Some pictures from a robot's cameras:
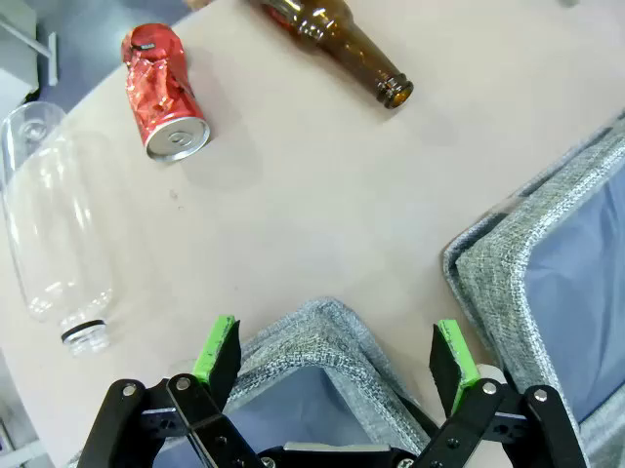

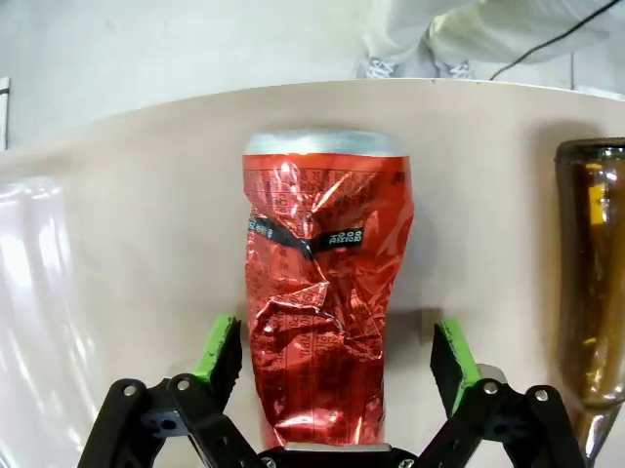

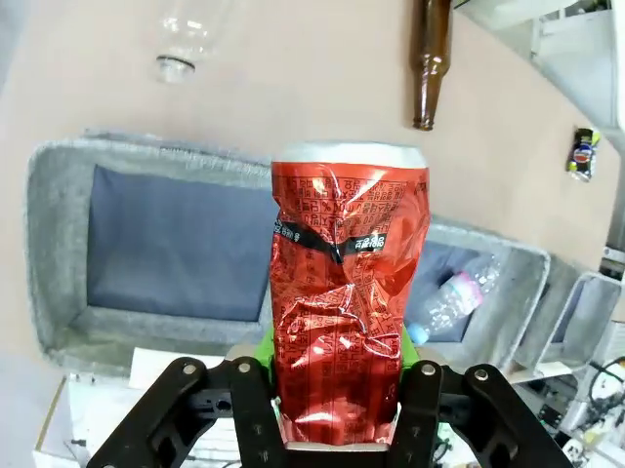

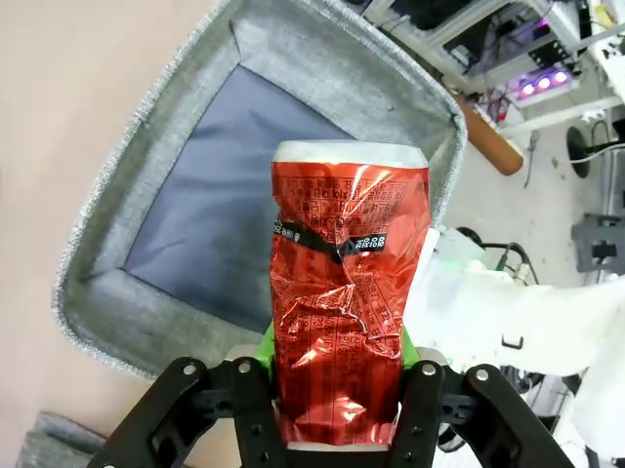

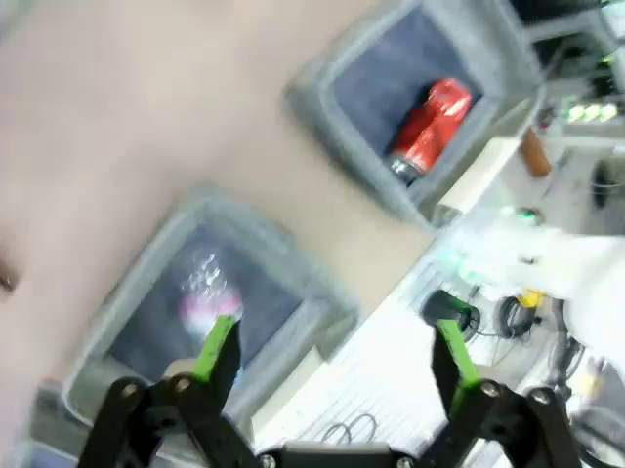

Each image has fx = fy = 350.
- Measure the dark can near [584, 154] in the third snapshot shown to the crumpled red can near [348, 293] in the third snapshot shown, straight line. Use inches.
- 27.7 in
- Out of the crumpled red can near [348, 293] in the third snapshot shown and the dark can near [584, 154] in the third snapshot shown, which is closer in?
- the crumpled red can
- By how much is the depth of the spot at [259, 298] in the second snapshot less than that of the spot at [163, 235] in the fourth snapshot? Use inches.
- 6.6 in
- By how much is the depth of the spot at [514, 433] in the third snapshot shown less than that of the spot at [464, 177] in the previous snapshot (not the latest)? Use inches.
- 56.1 in
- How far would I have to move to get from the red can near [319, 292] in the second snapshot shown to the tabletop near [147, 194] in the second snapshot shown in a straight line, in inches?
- 3.5 in
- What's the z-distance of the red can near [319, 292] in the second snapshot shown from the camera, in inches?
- 3.9 in
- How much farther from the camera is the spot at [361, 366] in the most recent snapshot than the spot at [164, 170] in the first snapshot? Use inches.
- 15.1 in
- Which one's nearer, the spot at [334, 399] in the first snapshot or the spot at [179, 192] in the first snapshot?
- the spot at [334, 399] in the first snapshot
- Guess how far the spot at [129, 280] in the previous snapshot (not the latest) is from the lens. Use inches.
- 10.0 in
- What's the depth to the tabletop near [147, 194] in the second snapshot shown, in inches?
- 5.5 in
